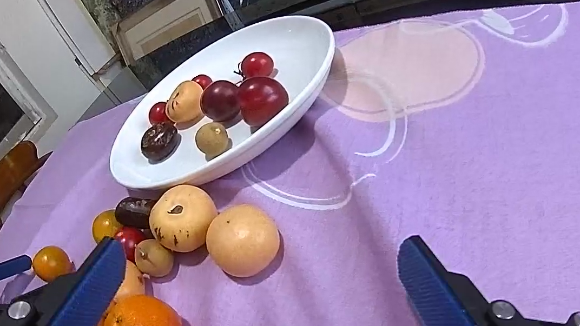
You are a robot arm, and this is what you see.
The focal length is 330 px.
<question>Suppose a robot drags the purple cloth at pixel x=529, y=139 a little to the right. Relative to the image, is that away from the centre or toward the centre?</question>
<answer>away from the centre</answer>
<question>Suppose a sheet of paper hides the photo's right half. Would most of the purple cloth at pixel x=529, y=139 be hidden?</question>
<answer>yes</answer>
